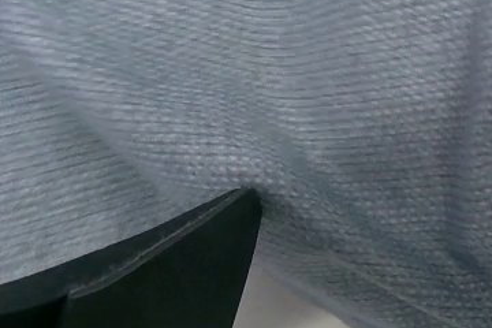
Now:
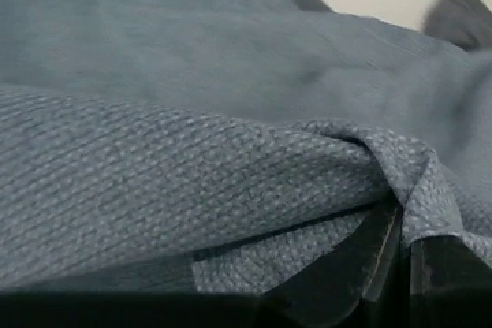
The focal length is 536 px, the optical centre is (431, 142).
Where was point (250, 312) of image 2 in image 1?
on the gripper
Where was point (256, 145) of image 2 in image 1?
moved
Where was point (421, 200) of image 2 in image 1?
moved
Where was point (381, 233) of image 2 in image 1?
on the gripper
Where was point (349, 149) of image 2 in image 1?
moved
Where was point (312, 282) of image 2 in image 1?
on the gripper
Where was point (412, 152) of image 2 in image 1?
moved
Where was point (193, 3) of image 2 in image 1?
out of view
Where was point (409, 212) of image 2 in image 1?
on the gripper
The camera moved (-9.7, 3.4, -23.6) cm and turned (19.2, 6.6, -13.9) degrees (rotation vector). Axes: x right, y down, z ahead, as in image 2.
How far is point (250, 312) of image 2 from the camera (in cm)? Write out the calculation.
Match in image 1: it moves with the camera, so can't triangulate
Estimated depth ≈ 3.4 cm
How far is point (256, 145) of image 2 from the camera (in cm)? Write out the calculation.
Match in image 1: it moved, so can't triangulate
Estimated depth ≈ 15.3 cm
